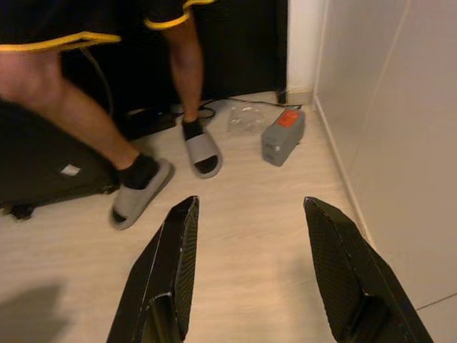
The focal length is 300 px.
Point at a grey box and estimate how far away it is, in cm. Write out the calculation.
Pixel: (283, 136)
Edge pixels: (264, 159), (302, 110)
Span in the image = √((302 − 264)² + (159 − 110)²) = 62 px
Physical span ≈ 20.2 cm
Depth = focal length × physical span ÷ span in the image = 300 × 20.2 ÷ 62 = 97.7 cm
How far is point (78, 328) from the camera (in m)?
0.781
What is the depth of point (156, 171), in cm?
93.0
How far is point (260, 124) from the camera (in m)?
1.091
